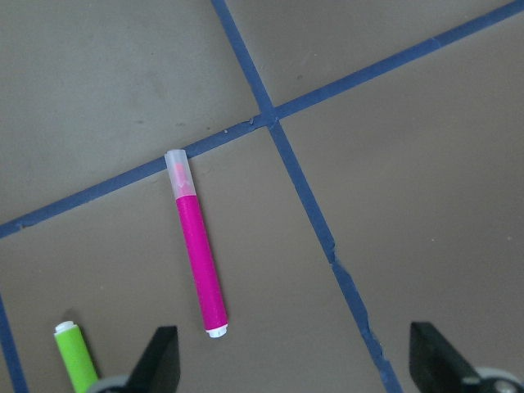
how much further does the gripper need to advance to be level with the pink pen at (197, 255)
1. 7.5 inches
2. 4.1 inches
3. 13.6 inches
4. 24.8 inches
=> 2.
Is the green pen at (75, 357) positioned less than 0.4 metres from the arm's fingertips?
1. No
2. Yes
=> 2.
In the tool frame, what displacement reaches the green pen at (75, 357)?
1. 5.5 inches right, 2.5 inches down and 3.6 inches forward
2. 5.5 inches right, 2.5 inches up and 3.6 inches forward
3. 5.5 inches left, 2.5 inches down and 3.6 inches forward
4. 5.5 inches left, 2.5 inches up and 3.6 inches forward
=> 3.
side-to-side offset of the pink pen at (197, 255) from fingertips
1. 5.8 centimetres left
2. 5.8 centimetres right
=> 1.
